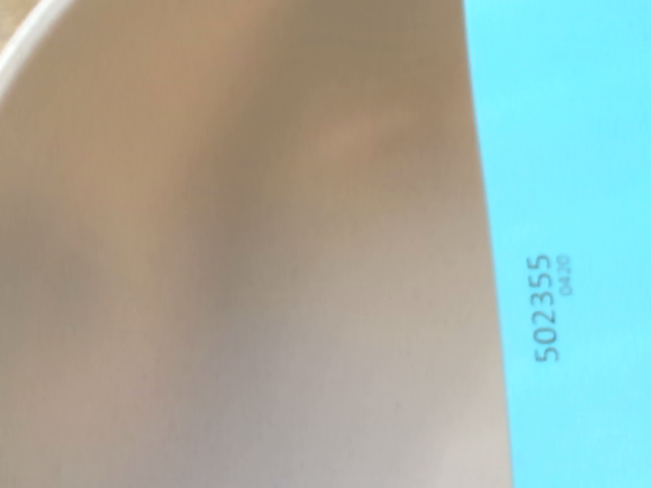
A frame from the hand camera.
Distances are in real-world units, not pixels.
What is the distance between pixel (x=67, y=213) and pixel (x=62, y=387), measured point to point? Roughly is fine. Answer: The distance is about 0.03 meters.
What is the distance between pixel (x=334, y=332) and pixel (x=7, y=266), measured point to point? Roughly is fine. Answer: The distance is about 0.09 meters.
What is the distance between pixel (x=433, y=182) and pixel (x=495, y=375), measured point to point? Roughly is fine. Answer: The distance is about 0.05 meters.
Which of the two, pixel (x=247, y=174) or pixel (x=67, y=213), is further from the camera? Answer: Pixel (x=247, y=174) is deeper.
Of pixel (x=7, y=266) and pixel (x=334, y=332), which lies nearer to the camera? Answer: The closer one is pixel (x=7, y=266).
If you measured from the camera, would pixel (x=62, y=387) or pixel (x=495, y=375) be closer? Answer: Pixel (x=62, y=387) is in front.
